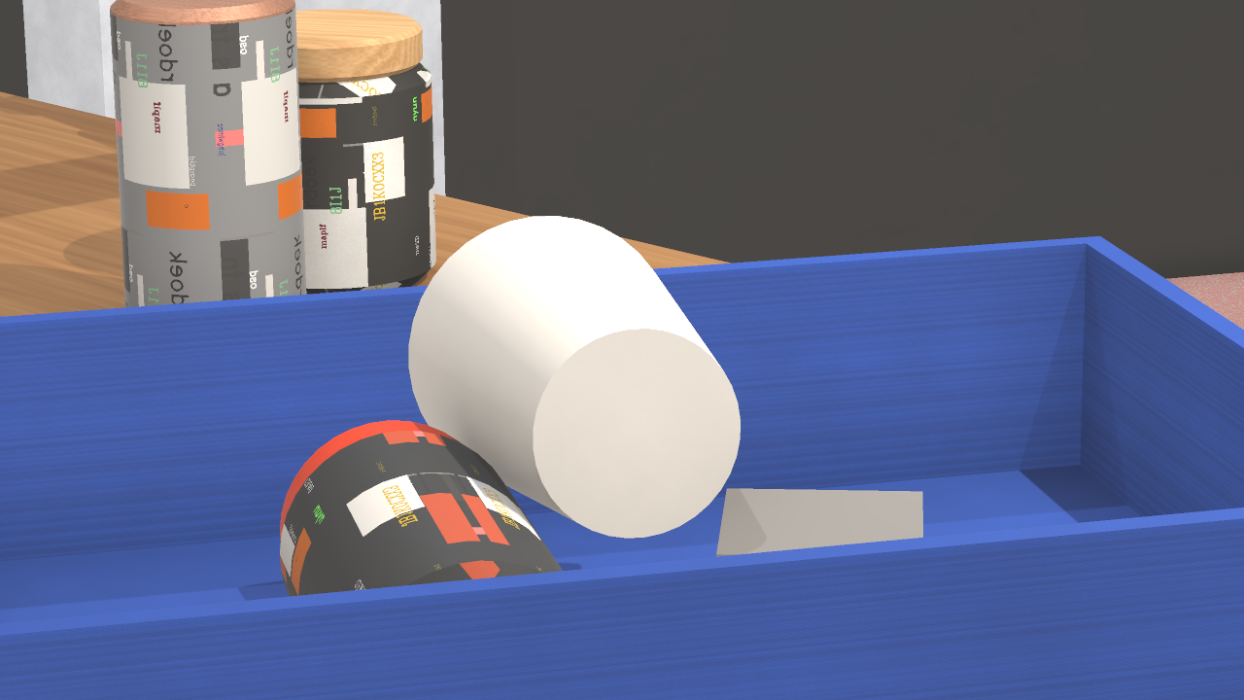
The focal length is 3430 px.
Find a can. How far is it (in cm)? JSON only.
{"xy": [208, 150], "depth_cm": 120.9}
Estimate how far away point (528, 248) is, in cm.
93.9
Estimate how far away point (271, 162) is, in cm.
122.1
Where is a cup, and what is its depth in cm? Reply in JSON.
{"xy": [574, 376], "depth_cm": 86.4}
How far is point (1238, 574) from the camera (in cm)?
81.5
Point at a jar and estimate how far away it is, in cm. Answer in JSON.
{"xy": [364, 150], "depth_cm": 126.9}
